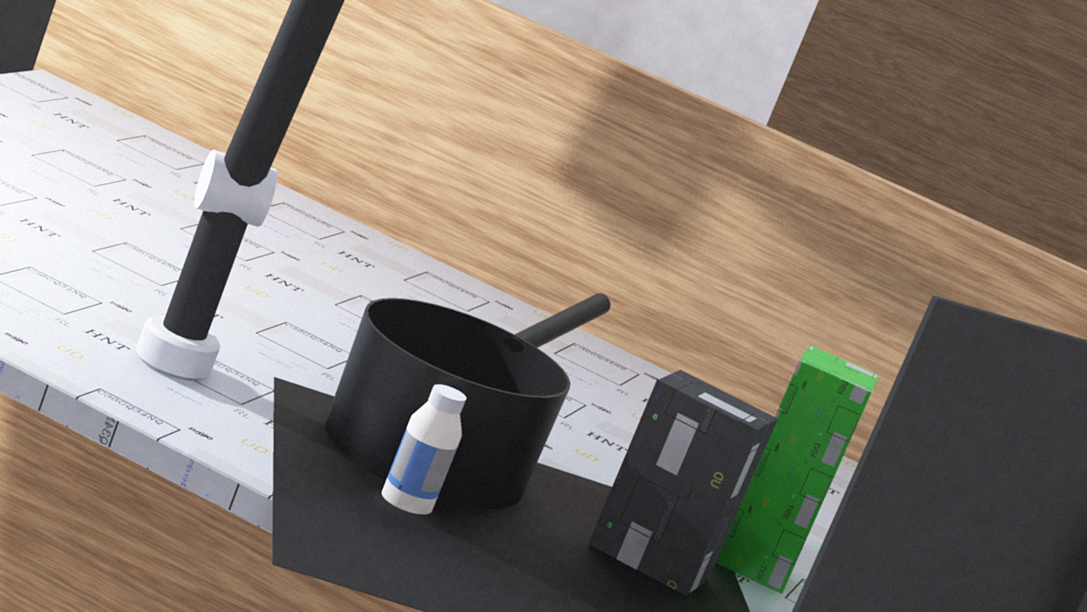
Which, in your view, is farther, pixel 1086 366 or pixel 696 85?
pixel 696 85

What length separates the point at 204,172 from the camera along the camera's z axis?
2.296 metres

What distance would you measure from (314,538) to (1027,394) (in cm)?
58.4

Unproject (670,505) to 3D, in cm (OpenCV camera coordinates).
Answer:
(11.3, 17.8, 227.3)

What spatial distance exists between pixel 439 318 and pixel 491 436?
0.647 ft

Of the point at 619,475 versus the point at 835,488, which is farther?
the point at 835,488

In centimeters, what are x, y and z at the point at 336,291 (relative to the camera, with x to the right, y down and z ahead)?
(-22.1, -1.5, 273.9)

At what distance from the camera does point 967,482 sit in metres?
2.027

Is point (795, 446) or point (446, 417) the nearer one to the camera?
point (446, 417)

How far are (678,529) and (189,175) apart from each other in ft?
3.016

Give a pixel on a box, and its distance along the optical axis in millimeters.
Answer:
[797, 467], 2351 millimeters

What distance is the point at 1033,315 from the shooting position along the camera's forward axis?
9.135ft

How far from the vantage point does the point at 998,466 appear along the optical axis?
2030 millimetres

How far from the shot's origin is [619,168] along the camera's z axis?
2.914 metres

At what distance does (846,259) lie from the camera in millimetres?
2843

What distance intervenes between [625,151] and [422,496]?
796 millimetres

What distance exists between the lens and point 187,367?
230.8 centimetres

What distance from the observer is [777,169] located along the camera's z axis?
112.35 inches

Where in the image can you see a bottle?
(425,452)
